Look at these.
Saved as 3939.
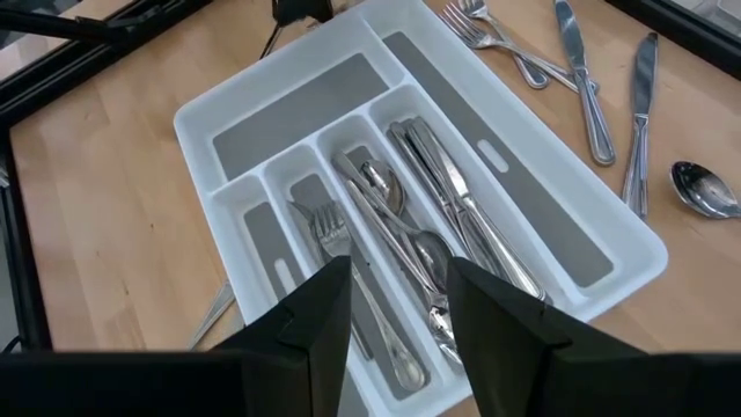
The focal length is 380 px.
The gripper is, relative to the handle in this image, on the left.
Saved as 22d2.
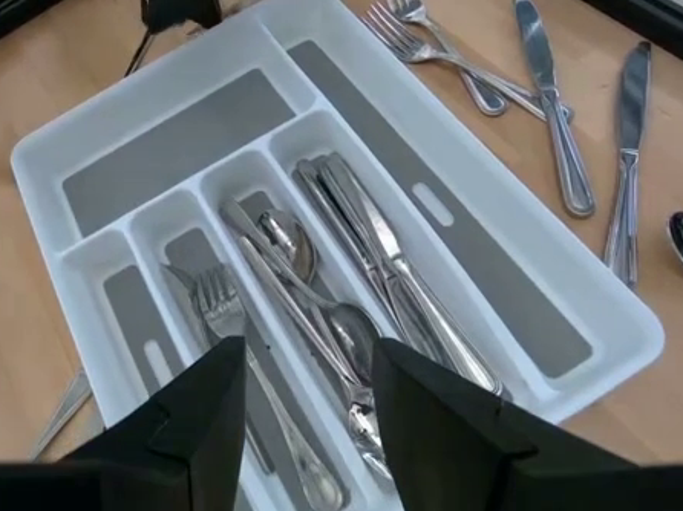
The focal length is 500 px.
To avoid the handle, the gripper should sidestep left.
